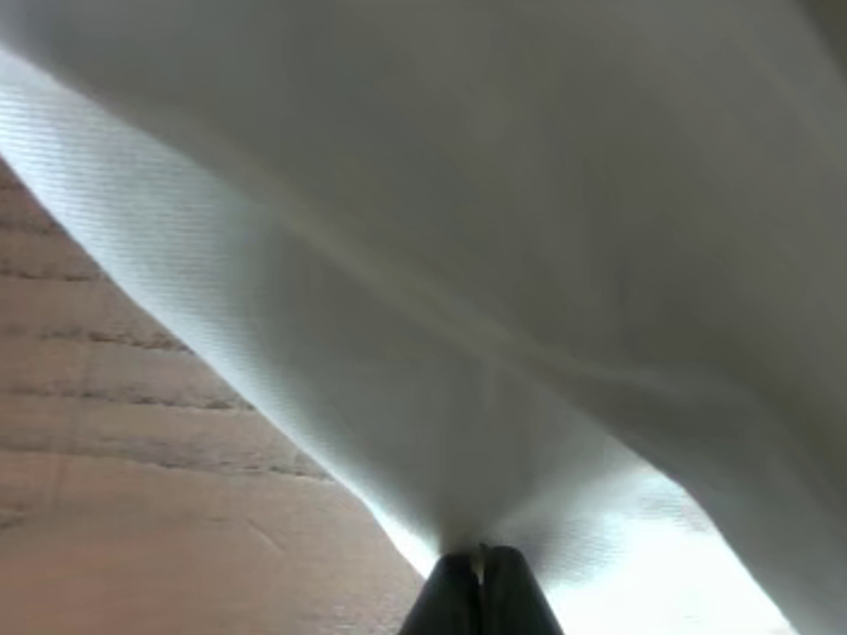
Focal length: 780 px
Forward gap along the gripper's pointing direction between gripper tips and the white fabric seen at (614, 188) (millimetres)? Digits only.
8
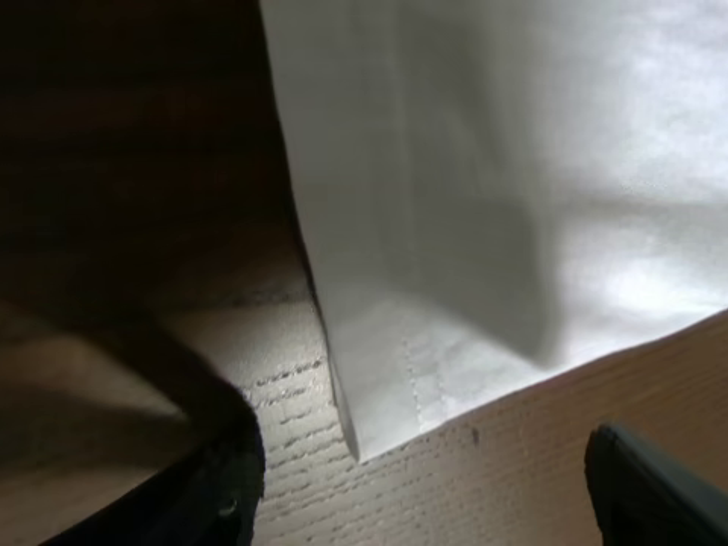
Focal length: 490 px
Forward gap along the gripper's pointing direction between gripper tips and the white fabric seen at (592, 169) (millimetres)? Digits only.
26
